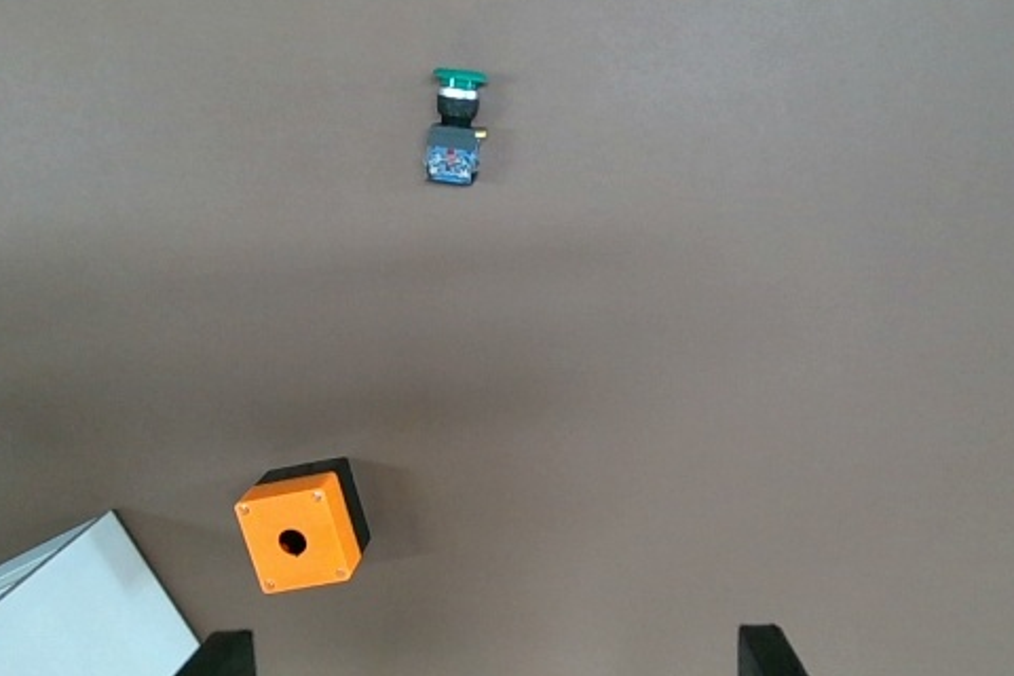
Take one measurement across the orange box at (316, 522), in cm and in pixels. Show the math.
True size ~ 9.0 cm
Edges: (247, 544), (362, 509)
Size in pixels = sqrt((362 - 247)**2 + (544 - 509)**2) = 120 px
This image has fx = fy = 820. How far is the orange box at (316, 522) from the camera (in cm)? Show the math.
Depth = focal length * true size / size in pixels = 820 * 9.0 / 120 = 61.5 cm
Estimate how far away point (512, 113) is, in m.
0.592
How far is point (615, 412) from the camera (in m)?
0.645
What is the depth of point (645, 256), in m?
0.613
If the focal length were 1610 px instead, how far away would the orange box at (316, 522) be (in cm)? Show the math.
Depth = focal length * true size / size in pixels = 1610 * 9.0 / 120 = 120.8 cm
